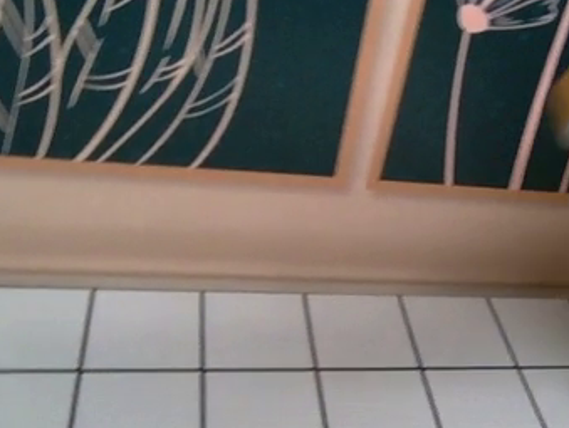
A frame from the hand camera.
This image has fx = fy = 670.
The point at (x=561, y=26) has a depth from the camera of 56.2 centimeters.
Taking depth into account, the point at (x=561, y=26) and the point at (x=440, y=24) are 10.8 centimeters apart.
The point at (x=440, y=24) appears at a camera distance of 55.4 centimeters.
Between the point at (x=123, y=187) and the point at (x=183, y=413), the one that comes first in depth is the point at (x=183, y=413).
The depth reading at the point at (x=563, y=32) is 56.5 centimeters.
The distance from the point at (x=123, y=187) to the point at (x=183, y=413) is 21.4 centimeters.
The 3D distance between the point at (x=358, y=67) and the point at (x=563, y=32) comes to 18.0 centimeters.
